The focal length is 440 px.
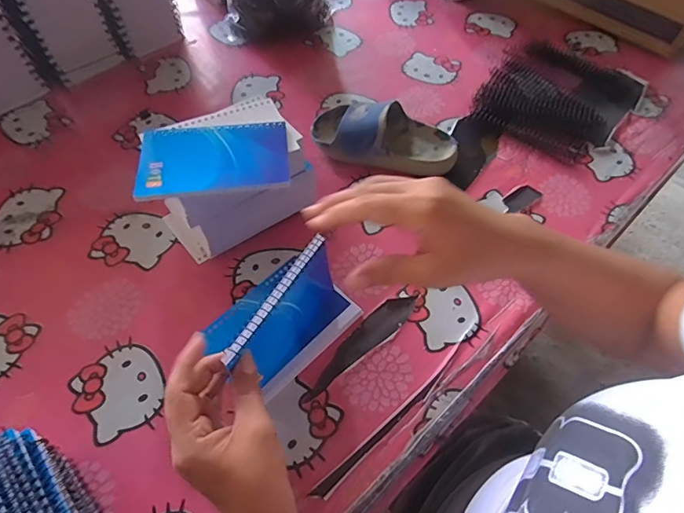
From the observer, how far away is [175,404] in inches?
11.38

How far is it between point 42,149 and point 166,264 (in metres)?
0.25

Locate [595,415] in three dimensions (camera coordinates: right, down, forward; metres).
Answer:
(0.142, 0.089, 0.241)

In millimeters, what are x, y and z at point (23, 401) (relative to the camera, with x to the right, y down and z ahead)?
(-278, 127, 393)

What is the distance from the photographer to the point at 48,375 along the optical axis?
1.331 feet

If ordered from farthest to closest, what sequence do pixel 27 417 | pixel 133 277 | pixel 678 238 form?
pixel 678 238 → pixel 133 277 → pixel 27 417

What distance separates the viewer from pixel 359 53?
0.69m

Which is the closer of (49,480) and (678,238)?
(49,480)

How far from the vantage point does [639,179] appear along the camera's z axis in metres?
0.54

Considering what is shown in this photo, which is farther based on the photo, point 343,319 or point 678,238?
point 678,238

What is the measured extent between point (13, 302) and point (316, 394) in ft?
1.03

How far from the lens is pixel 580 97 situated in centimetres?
61.6

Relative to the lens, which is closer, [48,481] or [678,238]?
[48,481]

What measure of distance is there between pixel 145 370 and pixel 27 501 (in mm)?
149

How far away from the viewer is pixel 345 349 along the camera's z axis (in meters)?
0.42

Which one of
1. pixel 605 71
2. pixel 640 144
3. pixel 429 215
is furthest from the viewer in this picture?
pixel 605 71

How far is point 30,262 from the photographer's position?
47.0 cm

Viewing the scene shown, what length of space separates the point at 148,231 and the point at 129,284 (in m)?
0.07

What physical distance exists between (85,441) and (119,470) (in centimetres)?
4.1

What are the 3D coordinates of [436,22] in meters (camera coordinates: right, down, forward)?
(0.157, -0.386, 0.741)

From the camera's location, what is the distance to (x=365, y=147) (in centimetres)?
53.3

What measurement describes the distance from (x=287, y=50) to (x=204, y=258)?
1.243 ft

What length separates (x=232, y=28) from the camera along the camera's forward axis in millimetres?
697
